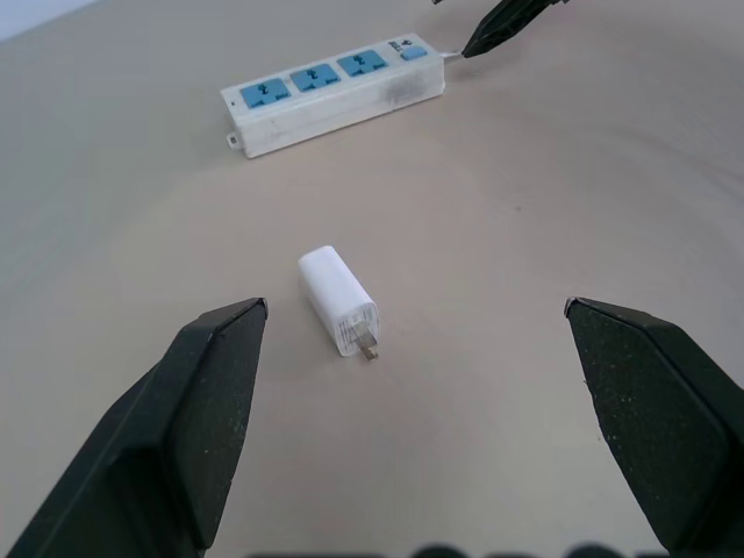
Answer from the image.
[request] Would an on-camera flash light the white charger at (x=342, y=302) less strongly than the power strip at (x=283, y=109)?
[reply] No.
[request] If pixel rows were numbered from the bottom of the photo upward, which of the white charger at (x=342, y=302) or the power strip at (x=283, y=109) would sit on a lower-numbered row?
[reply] The white charger.
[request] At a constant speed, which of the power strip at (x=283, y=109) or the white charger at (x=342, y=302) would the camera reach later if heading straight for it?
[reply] The power strip.
